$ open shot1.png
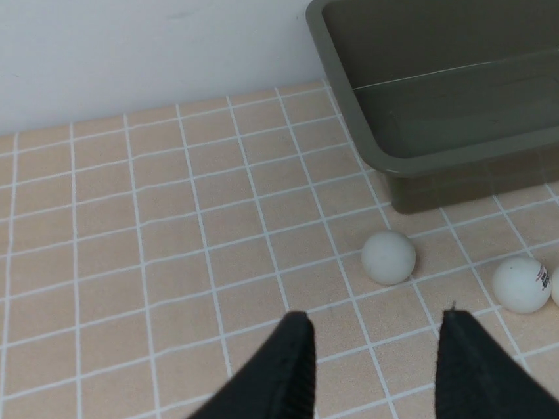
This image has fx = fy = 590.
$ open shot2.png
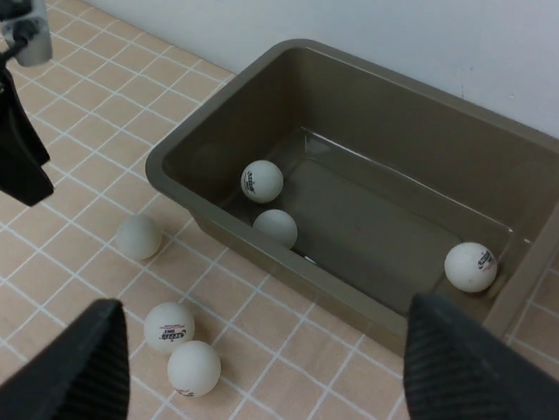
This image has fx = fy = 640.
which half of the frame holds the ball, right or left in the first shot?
right
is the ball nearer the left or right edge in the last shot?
left
